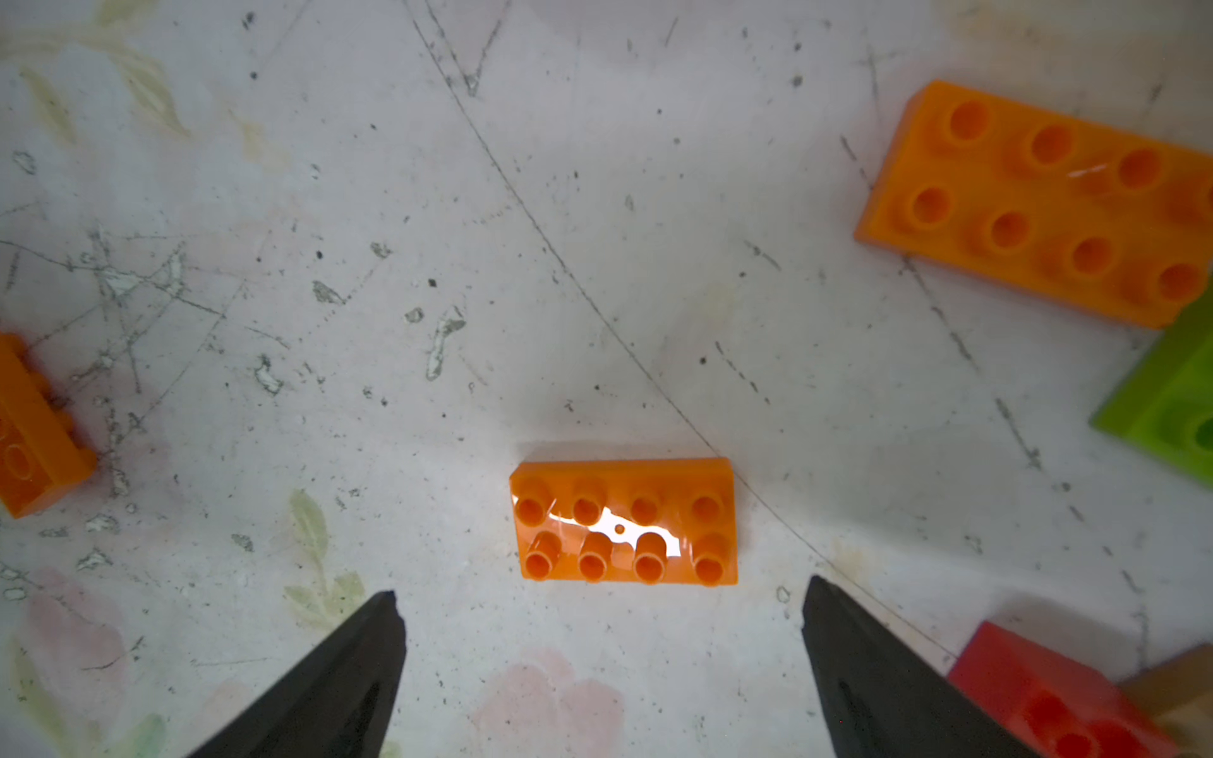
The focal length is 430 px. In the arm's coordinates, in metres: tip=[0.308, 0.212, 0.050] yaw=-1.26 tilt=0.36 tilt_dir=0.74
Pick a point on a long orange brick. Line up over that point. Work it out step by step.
Long orange brick: at (625, 522)
Spot straight below the gripper: (618, 548)
Error right in the image ~ 0.001 m
Error up in the image ~ 0.008 m
Image right, in the arm's axes = (cos(yaw), sin(yaw)) = (cos(-1.26), sin(-1.26)) = (0.306, -0.952)
Image up, in the arm's axes = (-sin(yaw), cos(yaw)) = (0.952, 0.306)
Move = error right * image right + error up * image up = 0.001 * (0.306, -0.952) + 0.008 * (0.952, 0.306) = (0.008, 0.001) m
Goal = tip + move = (0.308, 0.212) + (0.008, 0.001) = (0.316, 0.213) m
Length of the move = sqrt(0.008**2 + 0.001**2) = 0.008 m
Lined up already (within 0.02 m)? 0.008 < 0.02, so yes
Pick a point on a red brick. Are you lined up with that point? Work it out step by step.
Red brick: at (1042, 695)
Spot straight below the gripper: (618, 548)
Error right in the image ~ 0.101 m
Error up in the image ~ -0.021 m
Image right, in the arm's axes = (cos(yaw), sin(yaw)) = (cos(-1.26), sin(-1.26)) = (0.306, -0.952)
Image up, in the arm's axes = (-sin(yaw), cos(yaw)) = (0.952, 0.306)
Move = error right * image right + error up * image up = 0.101 * (0.306, -0.952) + (-0.021) * (0.952, 0.306) = (0.011, -0.103) m
Goal = tip + move = (0.308, 0.212) + (0.011, -0.103) = (0.319, 0.109) m
Length of the move = sqrt(0.011**2 + (-0.103)**2) = 0.104 m
Lined up (within 0.02 m)? 0.104 >= 0.02, so no
